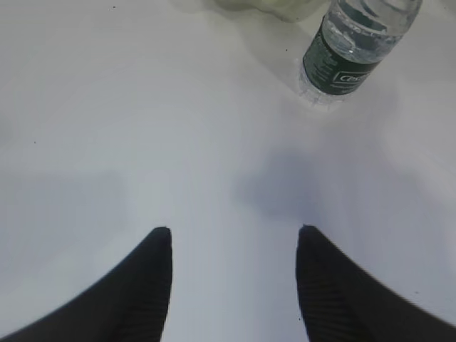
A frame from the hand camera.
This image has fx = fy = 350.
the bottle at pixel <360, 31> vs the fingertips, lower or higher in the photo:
higher
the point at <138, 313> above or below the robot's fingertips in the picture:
below
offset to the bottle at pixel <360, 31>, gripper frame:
92 millimetres to the right, 68 millimetres up, 171 millimetres forward
